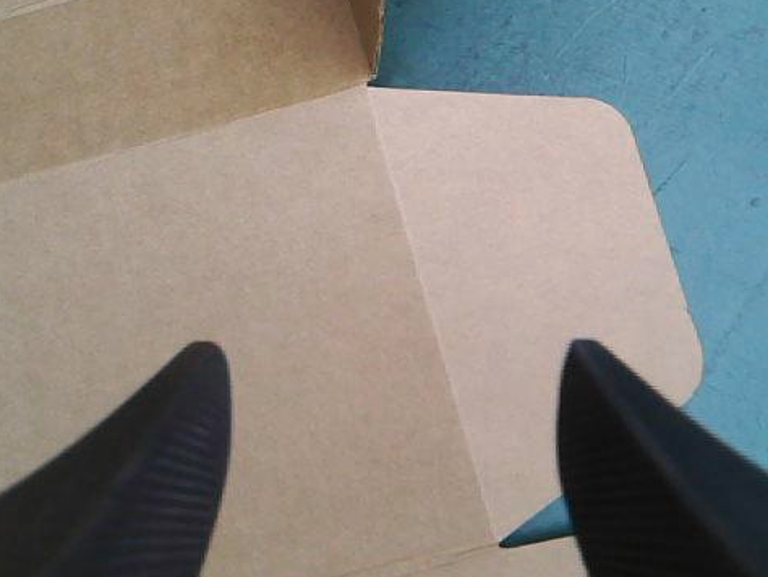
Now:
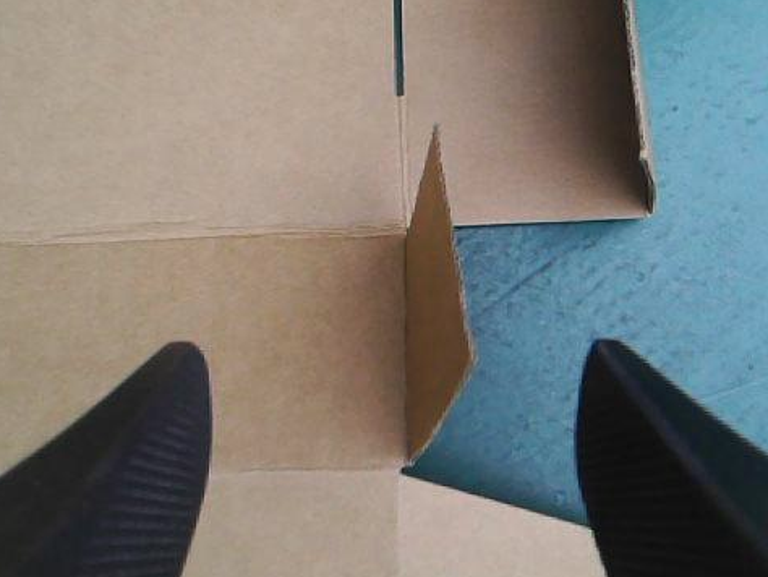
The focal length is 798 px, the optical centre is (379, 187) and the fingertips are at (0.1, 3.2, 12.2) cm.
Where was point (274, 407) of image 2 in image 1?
[244, 74]
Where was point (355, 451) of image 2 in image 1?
[324, 82]
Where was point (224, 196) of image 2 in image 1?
out of view
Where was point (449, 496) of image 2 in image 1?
[416, 96]
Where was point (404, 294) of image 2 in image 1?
out of view
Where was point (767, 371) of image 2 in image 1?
out of view
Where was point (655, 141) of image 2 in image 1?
out of view
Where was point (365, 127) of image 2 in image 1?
out of view
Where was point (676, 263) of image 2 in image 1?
out of view
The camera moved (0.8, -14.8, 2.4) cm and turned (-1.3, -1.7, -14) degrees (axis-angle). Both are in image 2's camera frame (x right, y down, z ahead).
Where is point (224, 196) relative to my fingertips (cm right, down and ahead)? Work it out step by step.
In image 1: out of view, so can't triangulate
Depth: about 34.5 cm
Right of the camera = (x - centre x) * depth / focal length = (224 - 379) * 34.5 / 798 = -6.7 cm
Down from the camera = (y - centre y) * depth / focal length = (196 - 187) * 34.5 / 798 = 0.4 cm
Offset = (right, down, depth) - fingertips = (-6.7, 0.4, 34.5) - (0.1, 3.2, 12.2) = (-6.8, -2.8, 22.3) cm
If I closed now, would that point be between the fingertips? no
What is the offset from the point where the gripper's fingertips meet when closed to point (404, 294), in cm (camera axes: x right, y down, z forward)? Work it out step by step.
In image 1: out of view, so can't triangulate
Depth: about 33.1 cm
Right of the camera = (x - centre x) * depth / focal length = (404 - 379) * 33.1 / 798 = 1.0 cm
Down from the camera = (y - centre y) * depth / focal length = (294 - 187) * 33.1 / 798 = 4.4 cm
Offset = (right, down, depth) - fingertips = (1.0, 4.4, 33.1) - (0.1, 3.2, 12.2) = (0.9, 1.2, 20.9) cm
If I closed now, would that point be between the fingertips? no
